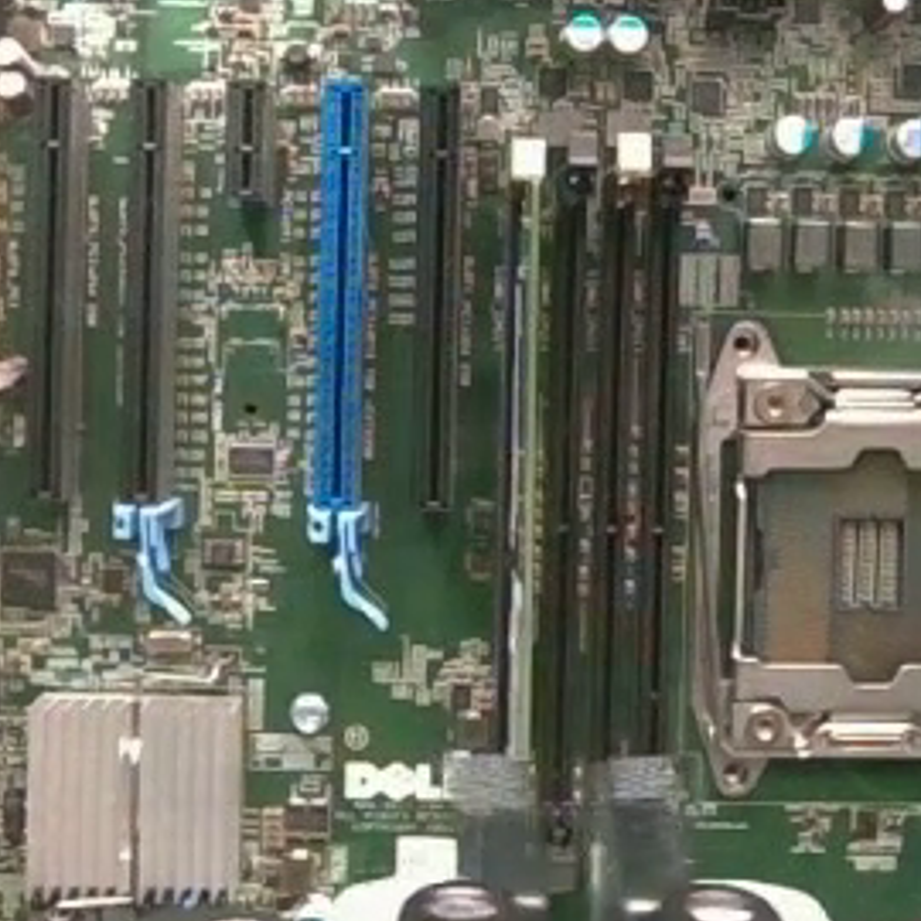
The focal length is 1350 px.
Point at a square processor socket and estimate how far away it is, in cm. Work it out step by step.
Pixel: (864, 540)
Edges: (868, 373), (868, 758)
Span in pixels = 758 - 373 = 385 px
True span ≈ 8.4 cm
Distance = focal length * true span / span in pixels = 1350 * 8.4 / 385 = 29.5 cm
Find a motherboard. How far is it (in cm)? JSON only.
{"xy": [424, 349], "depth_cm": 29.0}
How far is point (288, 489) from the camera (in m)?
0.294
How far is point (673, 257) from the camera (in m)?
0.291
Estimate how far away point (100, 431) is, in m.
0.293
